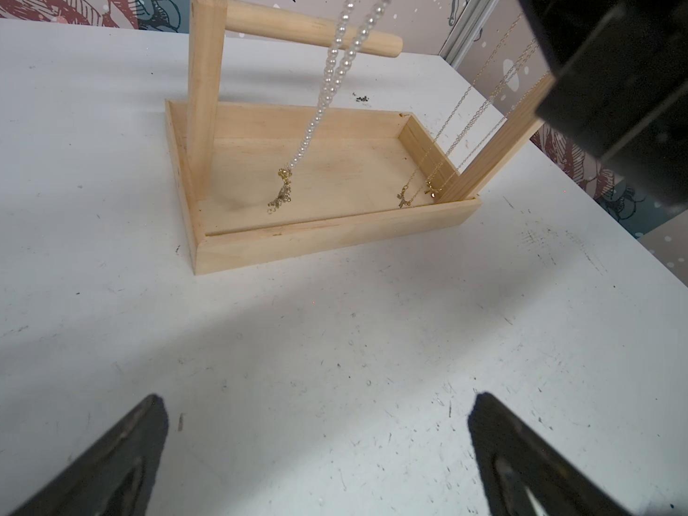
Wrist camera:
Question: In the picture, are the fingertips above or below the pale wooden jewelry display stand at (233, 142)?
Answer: below

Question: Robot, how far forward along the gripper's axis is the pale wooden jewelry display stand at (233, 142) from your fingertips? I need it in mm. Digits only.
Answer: 267

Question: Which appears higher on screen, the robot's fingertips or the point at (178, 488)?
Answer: the robot's fingertips

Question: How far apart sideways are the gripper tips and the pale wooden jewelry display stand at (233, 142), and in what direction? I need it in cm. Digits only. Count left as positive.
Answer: 8.7

